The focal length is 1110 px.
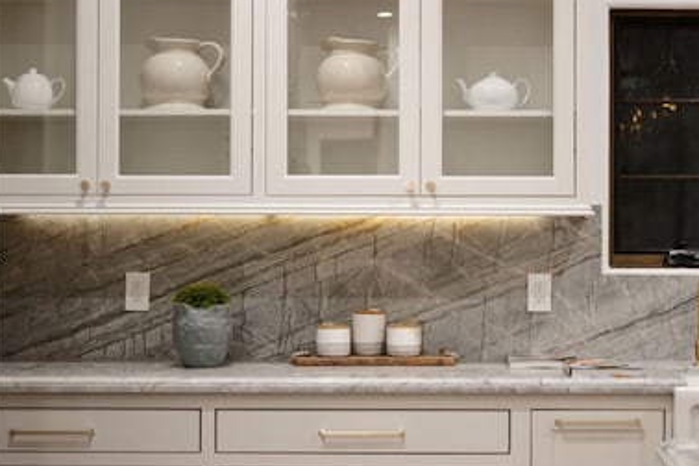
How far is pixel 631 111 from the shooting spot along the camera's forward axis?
11.5 feet

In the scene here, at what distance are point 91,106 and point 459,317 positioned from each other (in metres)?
1.26

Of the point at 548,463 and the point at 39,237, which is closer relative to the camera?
the point at 548,463

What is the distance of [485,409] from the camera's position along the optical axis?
289 cm

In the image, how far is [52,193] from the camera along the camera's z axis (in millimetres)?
3215

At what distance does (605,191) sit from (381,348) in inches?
33.7

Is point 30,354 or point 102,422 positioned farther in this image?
point 30,354

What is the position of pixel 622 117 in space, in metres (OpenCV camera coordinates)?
(0.87, -0.37, 3.49)

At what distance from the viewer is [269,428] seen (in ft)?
9.64

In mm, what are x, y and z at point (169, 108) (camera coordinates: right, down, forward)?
(-513, -357, 3231)

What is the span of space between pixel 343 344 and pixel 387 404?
1.32 ft

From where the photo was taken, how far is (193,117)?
323cm

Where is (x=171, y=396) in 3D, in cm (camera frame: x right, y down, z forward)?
(-46, 43, 295)

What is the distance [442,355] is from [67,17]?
1454 millimetres

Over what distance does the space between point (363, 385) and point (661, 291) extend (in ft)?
3.57

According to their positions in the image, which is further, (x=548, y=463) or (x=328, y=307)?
(x=328, y=307)

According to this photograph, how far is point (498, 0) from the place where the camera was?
10.5 ft

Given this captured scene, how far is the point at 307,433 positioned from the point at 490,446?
1.58 feet

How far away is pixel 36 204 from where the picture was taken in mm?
3213

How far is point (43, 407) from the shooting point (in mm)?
3000

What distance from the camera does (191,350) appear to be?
10.5ft
